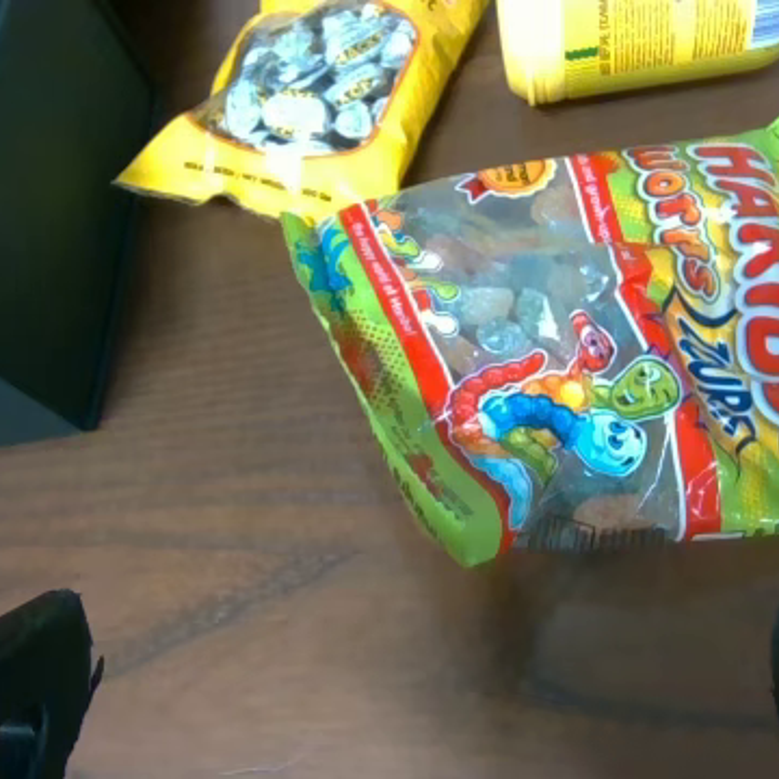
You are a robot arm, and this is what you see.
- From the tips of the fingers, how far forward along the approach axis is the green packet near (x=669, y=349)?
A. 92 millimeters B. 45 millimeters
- A
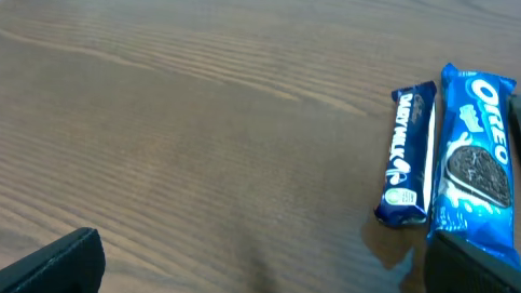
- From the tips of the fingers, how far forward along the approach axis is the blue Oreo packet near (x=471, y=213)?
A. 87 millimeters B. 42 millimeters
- A
